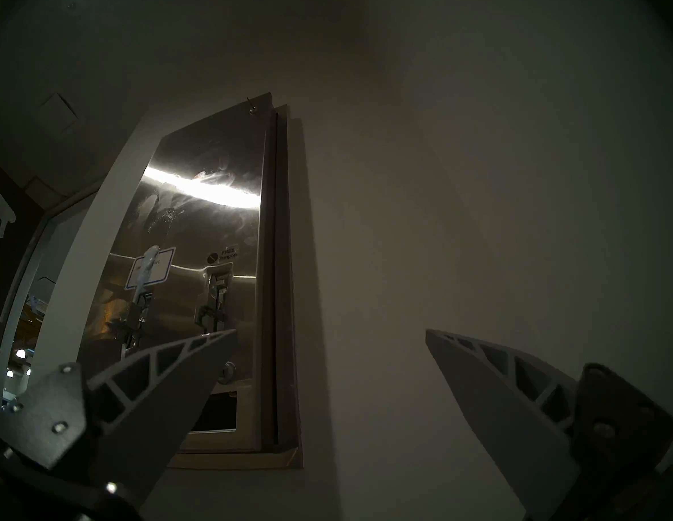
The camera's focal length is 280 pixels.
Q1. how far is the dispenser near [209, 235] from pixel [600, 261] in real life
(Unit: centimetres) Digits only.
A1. 48.7

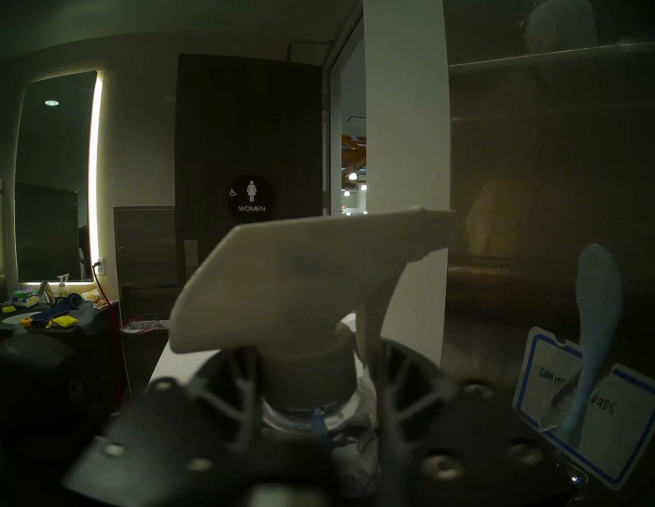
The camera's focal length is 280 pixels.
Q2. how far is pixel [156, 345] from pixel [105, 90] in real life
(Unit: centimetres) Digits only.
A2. 173.5

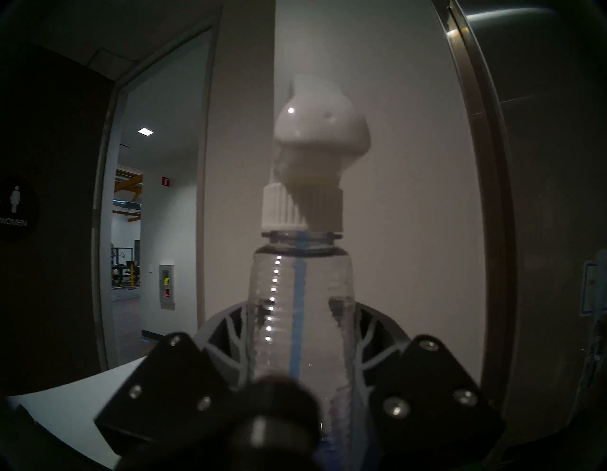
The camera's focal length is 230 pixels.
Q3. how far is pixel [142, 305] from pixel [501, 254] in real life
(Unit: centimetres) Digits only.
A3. 436.0

